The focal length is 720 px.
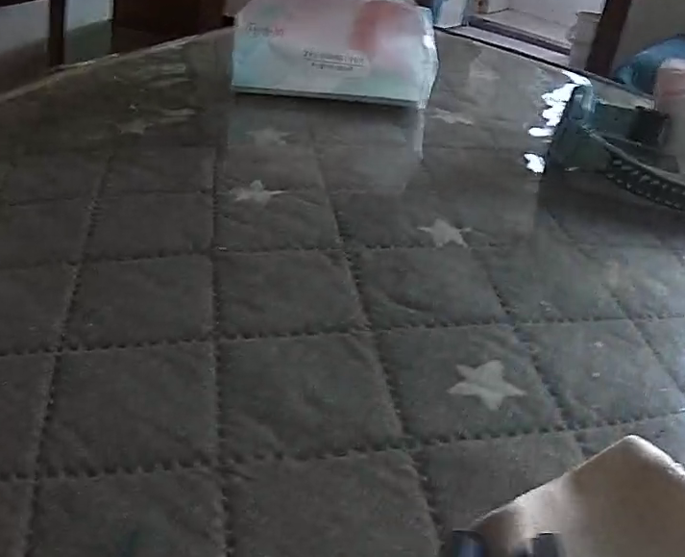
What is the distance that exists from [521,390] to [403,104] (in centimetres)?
26.0

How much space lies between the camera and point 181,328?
23.9 cm

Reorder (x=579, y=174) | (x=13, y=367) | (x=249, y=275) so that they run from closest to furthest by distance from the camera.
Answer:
(x=13, y=367) → (x=249, y=275) → (x=579, y=174)

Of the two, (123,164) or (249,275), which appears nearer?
(249,275)

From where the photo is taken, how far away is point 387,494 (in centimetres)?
18.6

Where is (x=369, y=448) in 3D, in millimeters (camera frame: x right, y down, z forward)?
(7, 48, 200)

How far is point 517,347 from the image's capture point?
0.248m

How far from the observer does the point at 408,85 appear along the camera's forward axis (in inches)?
16.99

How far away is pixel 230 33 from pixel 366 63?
19.2 cm

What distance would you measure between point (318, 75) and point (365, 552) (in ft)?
1.065

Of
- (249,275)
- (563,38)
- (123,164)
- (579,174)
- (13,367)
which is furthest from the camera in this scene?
(563,38)

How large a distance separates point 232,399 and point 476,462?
0.247 feet

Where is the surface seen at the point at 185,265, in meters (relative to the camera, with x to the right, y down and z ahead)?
(-0.061, -0.006, 0.272)

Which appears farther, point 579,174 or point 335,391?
point 579,174

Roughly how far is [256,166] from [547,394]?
0.192 meters

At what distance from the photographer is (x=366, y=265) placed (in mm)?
284

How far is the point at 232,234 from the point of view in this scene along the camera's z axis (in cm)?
29.4

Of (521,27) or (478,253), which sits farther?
(521,27)

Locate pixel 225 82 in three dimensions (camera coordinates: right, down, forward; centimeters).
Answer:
(-8.1, -13.0, 45.9)

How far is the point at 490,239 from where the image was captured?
1.029 ft

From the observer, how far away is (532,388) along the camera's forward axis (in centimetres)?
22.9

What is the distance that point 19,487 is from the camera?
17.6cm

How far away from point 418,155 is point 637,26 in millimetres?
1934
